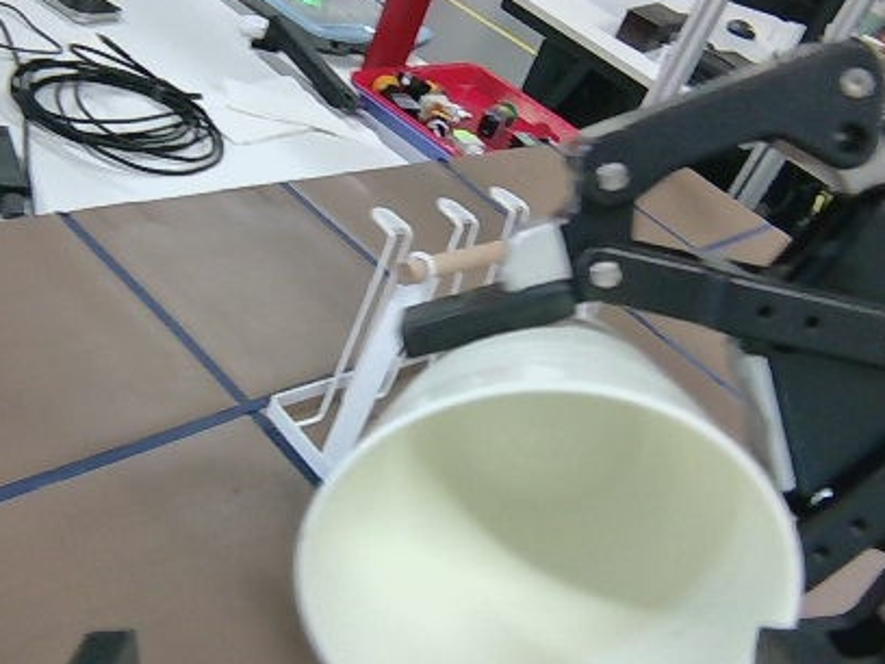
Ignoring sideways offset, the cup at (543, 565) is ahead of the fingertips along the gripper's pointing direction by 3in.
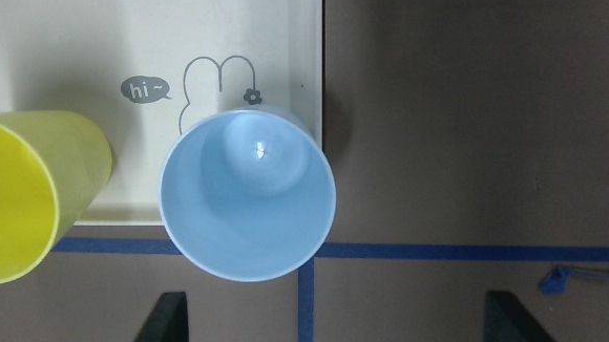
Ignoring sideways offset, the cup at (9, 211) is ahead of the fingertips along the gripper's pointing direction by 4in.
